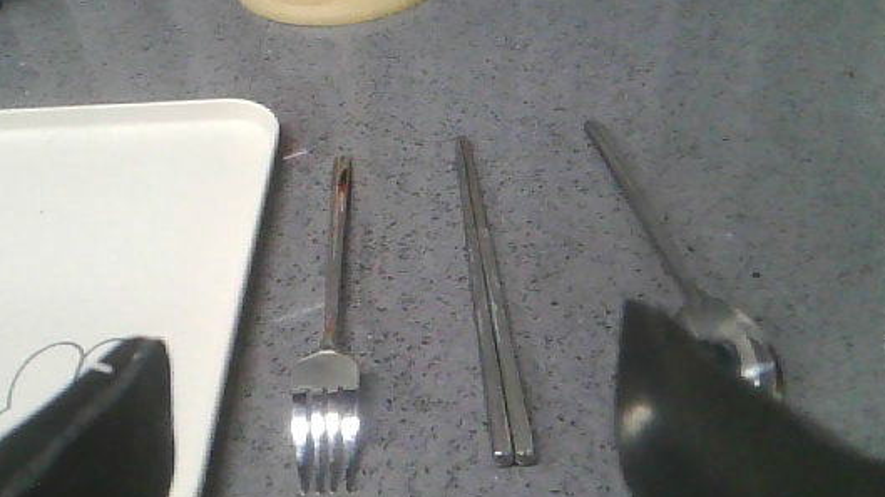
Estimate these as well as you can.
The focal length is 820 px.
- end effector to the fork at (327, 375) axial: 0.155 meters
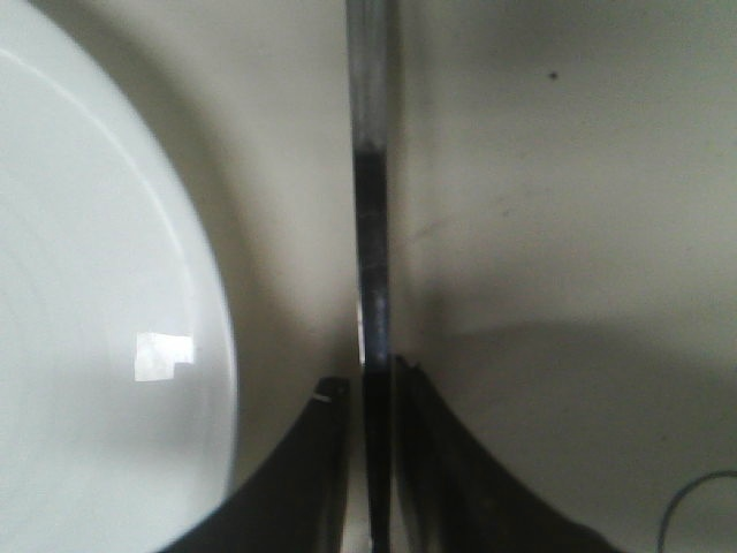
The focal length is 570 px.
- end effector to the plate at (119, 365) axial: 0.010 meters
